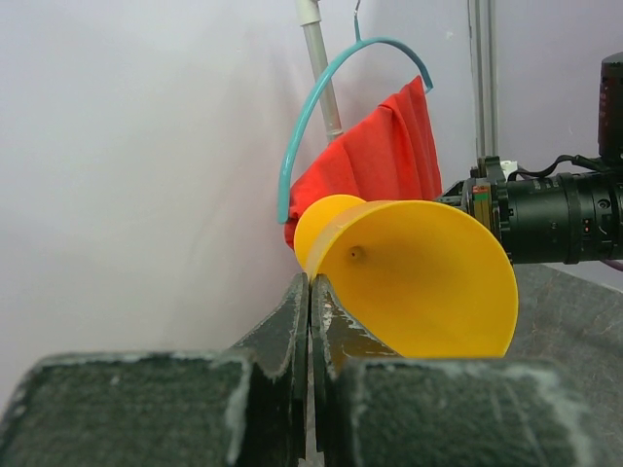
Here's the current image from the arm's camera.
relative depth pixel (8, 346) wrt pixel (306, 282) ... 32 centimetres.
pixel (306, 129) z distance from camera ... 56 centimetres.
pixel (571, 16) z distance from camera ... 58 centimetres.
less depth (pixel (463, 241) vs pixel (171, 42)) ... Pixel (463, 241).
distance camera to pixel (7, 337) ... 45 centimetres.
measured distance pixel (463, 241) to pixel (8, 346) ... 55 centimetres.
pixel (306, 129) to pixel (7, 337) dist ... 47 centimetres.
